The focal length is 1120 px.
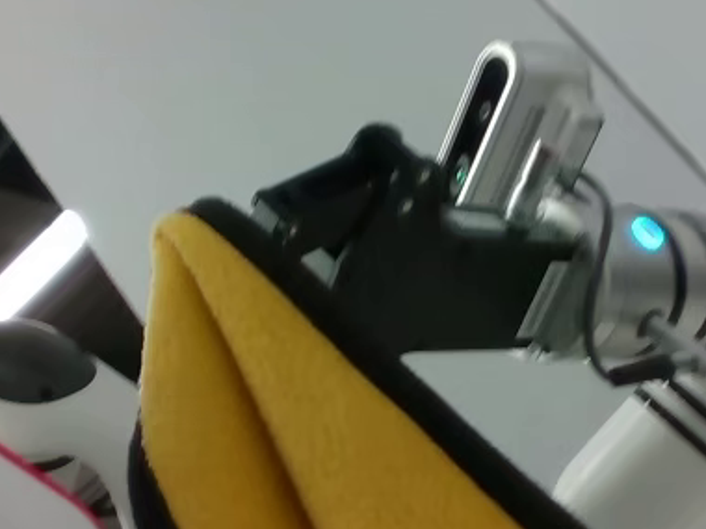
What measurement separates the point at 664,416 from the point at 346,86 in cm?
44.3

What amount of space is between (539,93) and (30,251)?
363.6 cm

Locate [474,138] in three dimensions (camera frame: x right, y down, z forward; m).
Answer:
(0.047, -0.049, 0.434)

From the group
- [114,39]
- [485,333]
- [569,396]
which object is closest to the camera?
[485,333]

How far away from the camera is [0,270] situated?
3946 millimetres

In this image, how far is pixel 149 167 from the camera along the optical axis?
2.975 feet

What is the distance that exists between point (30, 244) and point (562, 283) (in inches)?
149.38

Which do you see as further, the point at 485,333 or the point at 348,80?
the point at 348,80

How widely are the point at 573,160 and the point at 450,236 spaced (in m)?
0.09

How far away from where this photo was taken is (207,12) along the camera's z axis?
91.3cm

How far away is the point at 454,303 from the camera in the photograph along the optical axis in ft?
1.19

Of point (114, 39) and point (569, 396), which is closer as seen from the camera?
point (569, 396)

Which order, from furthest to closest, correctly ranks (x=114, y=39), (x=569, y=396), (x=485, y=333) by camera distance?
(x=114, y=39), (x=569, y=396), (x=485, y=333)

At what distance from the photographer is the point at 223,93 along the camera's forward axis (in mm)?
894

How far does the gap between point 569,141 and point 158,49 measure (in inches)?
22.60

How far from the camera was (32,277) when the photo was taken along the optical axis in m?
3.85

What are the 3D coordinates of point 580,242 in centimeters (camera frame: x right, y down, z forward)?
(7.8, -0.8, 38.5)

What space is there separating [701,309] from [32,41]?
0.72 metres

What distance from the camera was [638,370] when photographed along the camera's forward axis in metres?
0.40

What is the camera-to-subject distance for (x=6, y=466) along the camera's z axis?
37.9cm

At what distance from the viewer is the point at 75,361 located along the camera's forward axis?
0.51 metres

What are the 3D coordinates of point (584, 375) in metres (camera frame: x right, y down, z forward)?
(0.157, 0.076, 0.762)

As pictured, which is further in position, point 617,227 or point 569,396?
point 569,396
